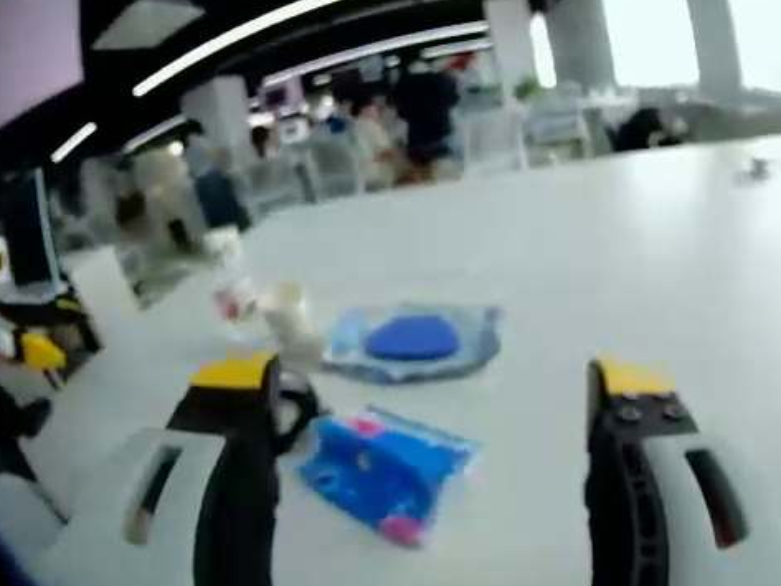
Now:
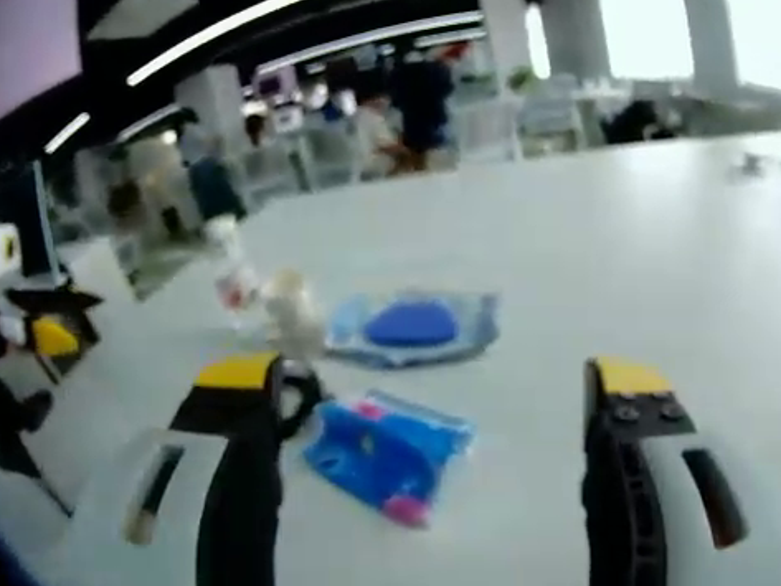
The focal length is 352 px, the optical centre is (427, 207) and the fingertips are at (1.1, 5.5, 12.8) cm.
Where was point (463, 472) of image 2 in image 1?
[461, 492]
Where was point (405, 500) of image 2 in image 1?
[401, 520]
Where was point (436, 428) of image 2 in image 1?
[434, 446]
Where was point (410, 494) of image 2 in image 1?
[406, 514]
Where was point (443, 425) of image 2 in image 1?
[441, 443]
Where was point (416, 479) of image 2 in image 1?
[413, 499]
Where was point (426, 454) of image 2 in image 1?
[423, 473]
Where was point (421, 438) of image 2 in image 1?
[418, 456]
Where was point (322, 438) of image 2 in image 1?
[318, 454]
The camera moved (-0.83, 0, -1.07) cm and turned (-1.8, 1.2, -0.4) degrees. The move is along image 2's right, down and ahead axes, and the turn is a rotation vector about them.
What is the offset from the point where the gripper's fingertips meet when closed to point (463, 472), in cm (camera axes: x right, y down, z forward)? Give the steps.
In image 1: (461, 492)
Lens distortion: noticeable, but triangulation still works here
Without the rotation = (461, 492) rotated by (1.8, -1.2, 0.4) degrees = (451, 474)
Shift in x = 451 - 463 = -12 px
Pixels from centre = 451 - 427 = 24 px
Depth = (focal length * move right - pixels from centre * move ahead) / shift = (352 * (-0.83) - 24 * (-1.07)) / (-12) = (-292.16 - (-25.68)) / (-12) = -266.48 / (-12) = 22.2 cm
Right of the camera ≈ 2.9 cm
Down from the camera ≈ 21.2 cm
Offset = (right, down, depth) - fingertips = (2.9, 21.2, 22.2) - (1.1, 5.5, 12.8) = (1.8, 15.7, 9.4) cm
If I closed now, would that point be between the fingertips? no
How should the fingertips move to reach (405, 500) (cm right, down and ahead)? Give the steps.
In image 1: (401, 520)
Lens distortion: too large to triangulate
Estimated depth ≈ 19.5 cm
Right of the camera ≈ -1.6 cm
Down from the camera ≈ 22.0 cm
Offset = (right, down, depth) - fingertips = (-1.6, 22.0, 19.5) - (1.1, 5.5, 12.8) = (-2.7, 16.5, 6.7) cm
If I closed now, would that point be between the fingertips? no
